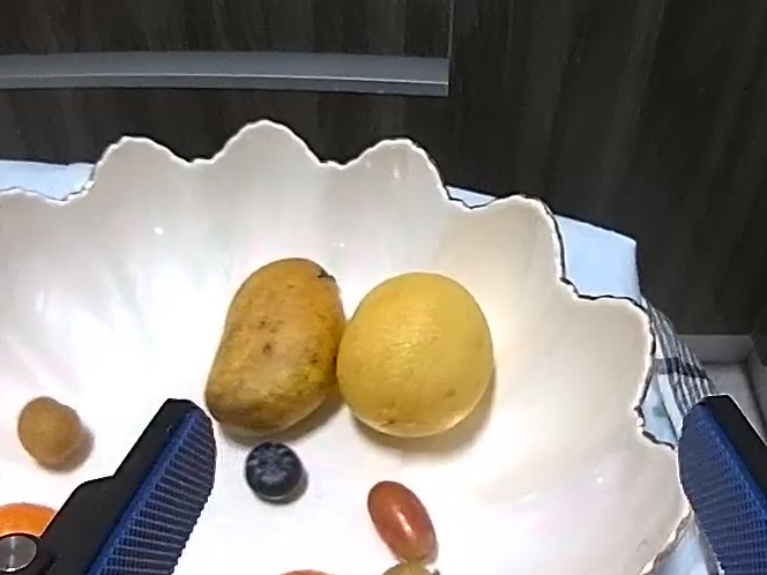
How wide is the yellow fruit at column 419, row 346, so I know how far to open the claw, in m?
0.052 m
Camera-wise, the yellow fruit at column 419, row 346 or the bowl at column 91, row 300, which is closer?
the yellow fruit
Looking at this photo, what's the depth of the blueberry at column 277, row 477, in m?
0.226 m
